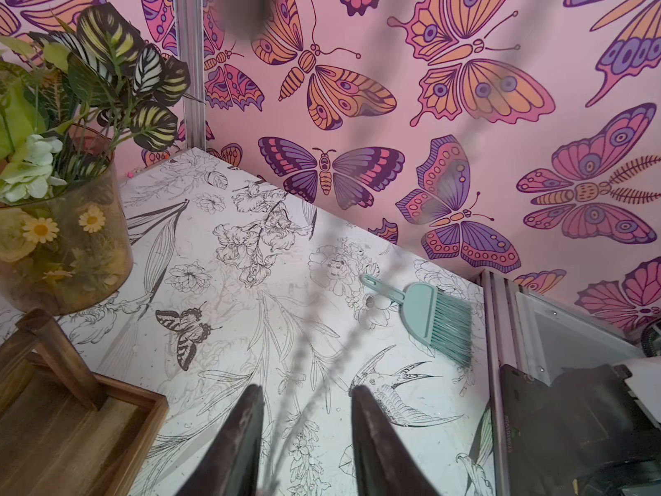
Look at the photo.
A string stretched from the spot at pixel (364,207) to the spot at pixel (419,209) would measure 117 millimeters.
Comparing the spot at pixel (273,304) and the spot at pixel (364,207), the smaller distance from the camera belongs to the spot at pixel (273,304).
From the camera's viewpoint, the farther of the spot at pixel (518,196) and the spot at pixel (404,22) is the spot at pixel (518,196).
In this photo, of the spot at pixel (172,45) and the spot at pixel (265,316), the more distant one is the spot at pixel (172,45).
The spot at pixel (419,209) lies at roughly 591 millimeters from the camera.
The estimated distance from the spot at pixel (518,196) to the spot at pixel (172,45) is 711 millimeters.
